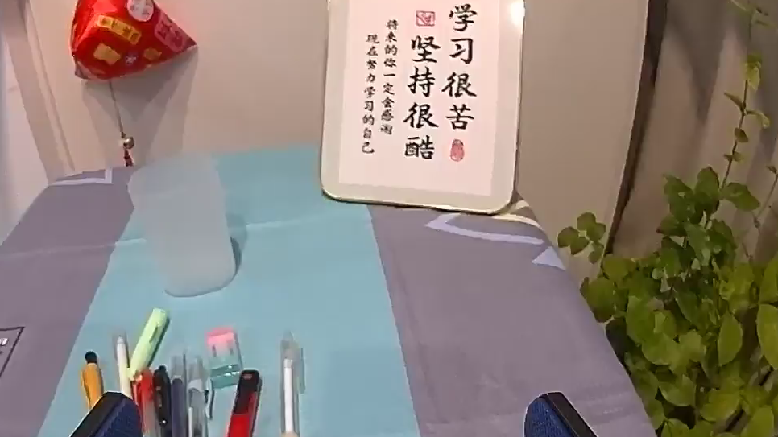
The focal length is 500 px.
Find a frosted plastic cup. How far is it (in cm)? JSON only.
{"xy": [180, 210], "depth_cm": 34.9}
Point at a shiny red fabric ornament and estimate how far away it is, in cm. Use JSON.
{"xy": [122, 31], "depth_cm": 59.1}
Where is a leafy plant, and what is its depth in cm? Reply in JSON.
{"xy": [712, 330], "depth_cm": 47.9}
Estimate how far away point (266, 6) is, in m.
0.688
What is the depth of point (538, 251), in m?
0.405
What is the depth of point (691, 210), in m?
0.452
